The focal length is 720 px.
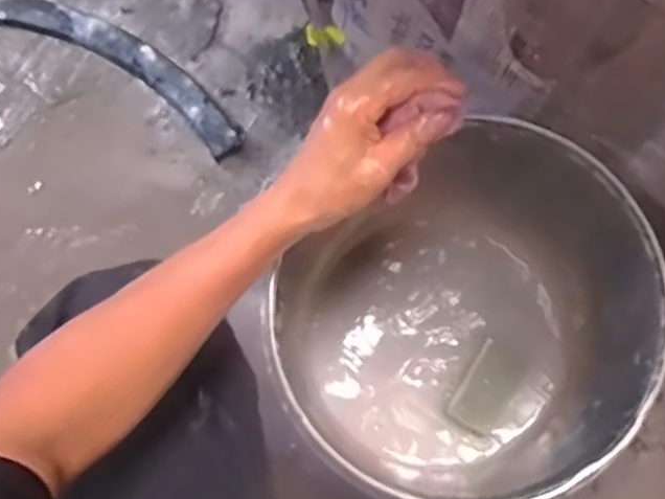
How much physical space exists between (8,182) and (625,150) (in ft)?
2.49

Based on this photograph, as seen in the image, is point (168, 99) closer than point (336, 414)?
No

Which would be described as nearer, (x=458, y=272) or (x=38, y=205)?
(x=458, y=272)

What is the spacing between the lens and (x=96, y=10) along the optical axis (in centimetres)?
100.3

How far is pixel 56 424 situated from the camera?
452 mm

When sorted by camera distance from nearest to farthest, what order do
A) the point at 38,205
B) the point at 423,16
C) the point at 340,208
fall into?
1. the point at 340,208
2. the point at 423,16
3. the point at 38,205

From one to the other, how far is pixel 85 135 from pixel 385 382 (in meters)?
0.52

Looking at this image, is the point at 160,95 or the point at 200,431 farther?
the point at 160,95

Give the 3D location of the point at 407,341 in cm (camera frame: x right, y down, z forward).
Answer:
(8.1, 9.9, 77.6)

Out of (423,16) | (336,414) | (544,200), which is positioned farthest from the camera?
(336,414)

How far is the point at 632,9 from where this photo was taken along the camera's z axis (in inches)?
16.74

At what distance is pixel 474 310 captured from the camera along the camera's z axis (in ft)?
2.53

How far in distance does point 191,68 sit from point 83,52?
14.9cm

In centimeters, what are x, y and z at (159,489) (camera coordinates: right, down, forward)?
(-14.2, 19.7, 59.4)

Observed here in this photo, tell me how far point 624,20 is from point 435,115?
0.441 feet

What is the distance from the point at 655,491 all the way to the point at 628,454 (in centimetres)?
4.9

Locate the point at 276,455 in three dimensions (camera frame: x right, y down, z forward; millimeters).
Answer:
(-68, 250, 873)

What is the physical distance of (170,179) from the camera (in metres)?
0.94

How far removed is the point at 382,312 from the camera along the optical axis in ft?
2.60

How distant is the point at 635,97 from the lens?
496mm

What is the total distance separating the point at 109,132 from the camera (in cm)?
95.7

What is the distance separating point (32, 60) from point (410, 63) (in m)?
0.68

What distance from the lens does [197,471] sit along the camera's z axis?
24.04 inches
